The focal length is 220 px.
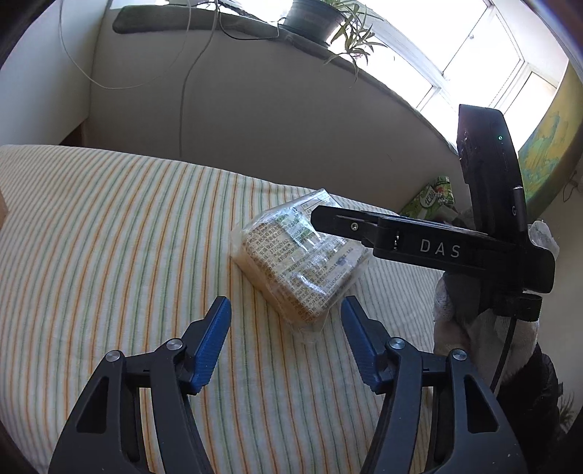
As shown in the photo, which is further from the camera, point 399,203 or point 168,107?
point 399,203

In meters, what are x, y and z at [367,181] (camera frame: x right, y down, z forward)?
(0.284, -0.218, 0.739)

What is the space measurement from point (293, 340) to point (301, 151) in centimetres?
56.9

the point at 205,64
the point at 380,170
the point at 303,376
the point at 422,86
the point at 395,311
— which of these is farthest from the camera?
the point at 422,86

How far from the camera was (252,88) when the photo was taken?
451mm

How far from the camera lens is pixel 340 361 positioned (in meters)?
0.171

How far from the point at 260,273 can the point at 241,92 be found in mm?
497

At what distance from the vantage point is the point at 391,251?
97 mm

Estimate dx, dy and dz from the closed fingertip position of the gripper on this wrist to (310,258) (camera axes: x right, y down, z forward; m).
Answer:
(0.018, -0.022, 0.041)

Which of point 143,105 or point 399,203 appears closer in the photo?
point 143,105

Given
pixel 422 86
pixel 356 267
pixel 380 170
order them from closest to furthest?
pixel 356 267, pixel 380 170, pixel 422 86

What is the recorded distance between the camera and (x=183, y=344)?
0.072 metres

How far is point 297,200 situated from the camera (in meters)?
0.201

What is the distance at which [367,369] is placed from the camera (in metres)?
0.071

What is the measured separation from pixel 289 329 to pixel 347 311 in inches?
3.30

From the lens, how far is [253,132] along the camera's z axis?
1.800 ft

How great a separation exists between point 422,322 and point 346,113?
1.801 feet

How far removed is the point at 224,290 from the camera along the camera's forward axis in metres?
0.172

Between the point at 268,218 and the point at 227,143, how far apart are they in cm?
48.7

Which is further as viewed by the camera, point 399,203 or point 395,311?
point 399,203

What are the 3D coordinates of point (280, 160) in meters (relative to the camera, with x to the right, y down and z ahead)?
(-0.019, -0.243, 0.633)

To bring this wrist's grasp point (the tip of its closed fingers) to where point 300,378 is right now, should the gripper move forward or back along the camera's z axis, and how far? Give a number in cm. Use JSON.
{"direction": "forward", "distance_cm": 2.0}

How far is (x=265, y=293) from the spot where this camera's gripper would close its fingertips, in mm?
46

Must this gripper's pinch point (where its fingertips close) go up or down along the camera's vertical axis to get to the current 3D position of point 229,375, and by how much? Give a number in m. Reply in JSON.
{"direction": "down", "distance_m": 0.058}

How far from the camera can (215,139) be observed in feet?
1.789

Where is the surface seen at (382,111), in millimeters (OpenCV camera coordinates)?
(282, -386, 535)

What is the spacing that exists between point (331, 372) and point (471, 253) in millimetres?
142
